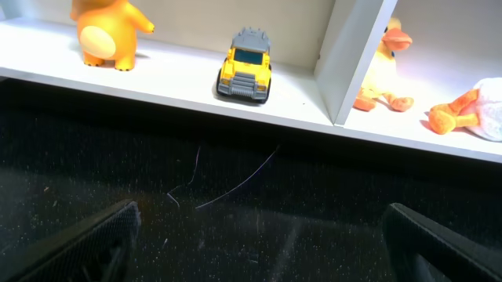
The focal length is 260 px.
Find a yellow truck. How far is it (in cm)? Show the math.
Pixel: (247, 64)
Endpoints: (226, 58), (270, 70)
Apparent size = √((270 − 226)² + (70 − 58)²) = 46 px
Actual size ≈ 5.3 cm
Depth = focal length × actual size ÷ apparent size = 260 × 5.3 ÷ 46 = 30.0 cm
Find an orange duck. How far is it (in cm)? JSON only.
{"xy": [110, 32], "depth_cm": 29.8}
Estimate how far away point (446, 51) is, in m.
0.369
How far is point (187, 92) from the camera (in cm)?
30.9
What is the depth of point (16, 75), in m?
0.295
